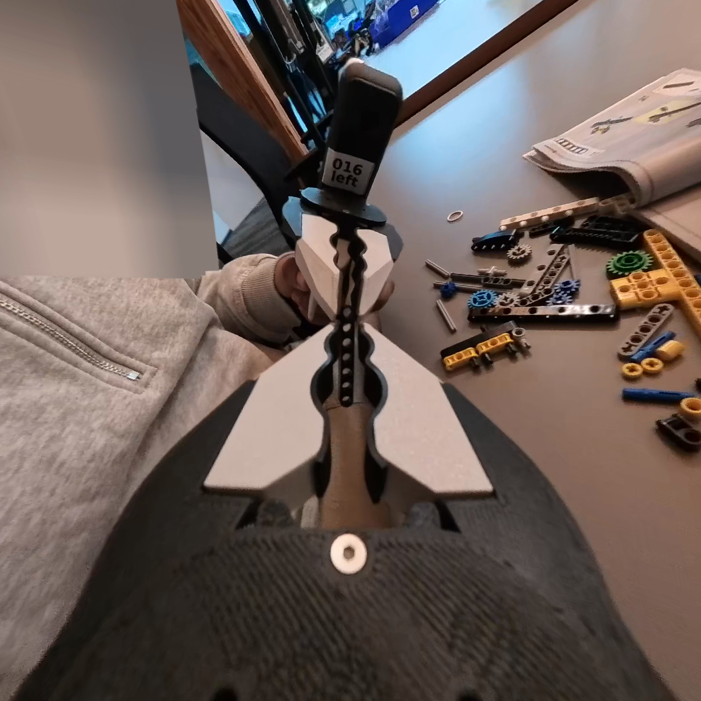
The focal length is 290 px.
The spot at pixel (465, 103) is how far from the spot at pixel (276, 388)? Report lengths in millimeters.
Straight line: 659 millimeters.
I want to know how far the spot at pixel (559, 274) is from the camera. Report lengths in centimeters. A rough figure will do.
It's about 21 centimeters away.
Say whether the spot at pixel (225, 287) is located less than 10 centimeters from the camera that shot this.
No
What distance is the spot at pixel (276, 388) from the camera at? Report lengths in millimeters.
That's 91 millimeters.
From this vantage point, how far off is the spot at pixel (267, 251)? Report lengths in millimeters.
Around 2905 millimeters.
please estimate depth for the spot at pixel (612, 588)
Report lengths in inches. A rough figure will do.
Depth: 5 inches.
